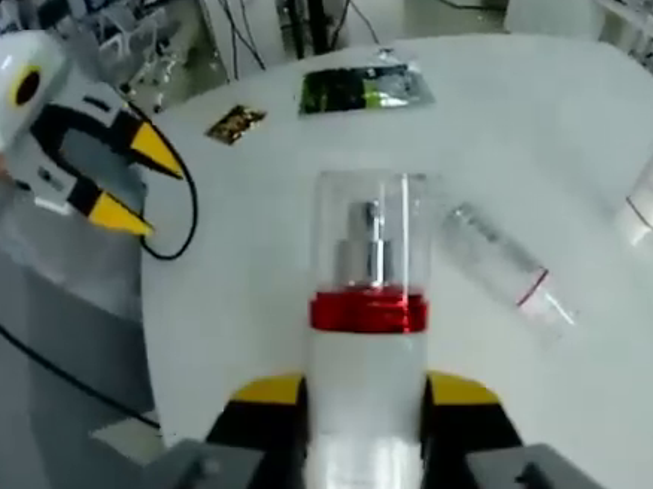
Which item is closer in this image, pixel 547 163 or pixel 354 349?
pixel 354 349

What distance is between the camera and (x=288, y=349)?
20.1cm

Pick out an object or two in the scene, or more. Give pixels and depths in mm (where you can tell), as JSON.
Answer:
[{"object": "red band", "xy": [535, 286]}, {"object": "white round table", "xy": [612, 379], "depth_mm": 142}, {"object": "small dark card", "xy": [231, 121], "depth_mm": 353}]

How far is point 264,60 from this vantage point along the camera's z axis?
1568 mm

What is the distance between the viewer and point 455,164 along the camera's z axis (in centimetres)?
26.7

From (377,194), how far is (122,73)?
6.420 ft

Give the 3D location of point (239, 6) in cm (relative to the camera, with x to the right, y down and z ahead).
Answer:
(-49.3, -120.6, 122.1)

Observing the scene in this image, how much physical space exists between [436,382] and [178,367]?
0.618ft

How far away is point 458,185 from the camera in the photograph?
10.00 inches

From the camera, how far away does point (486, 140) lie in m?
0.280

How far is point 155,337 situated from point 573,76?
0.678 m

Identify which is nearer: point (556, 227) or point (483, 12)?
point (556, 227)

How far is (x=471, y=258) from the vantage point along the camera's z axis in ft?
0.676

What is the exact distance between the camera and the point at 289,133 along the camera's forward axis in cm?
32.1

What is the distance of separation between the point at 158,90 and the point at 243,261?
269.2cm

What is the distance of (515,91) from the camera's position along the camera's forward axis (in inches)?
12.92

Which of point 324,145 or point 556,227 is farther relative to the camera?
point 324,145

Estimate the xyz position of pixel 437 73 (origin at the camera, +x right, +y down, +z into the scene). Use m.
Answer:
(0.146, -0.234, 0.362)
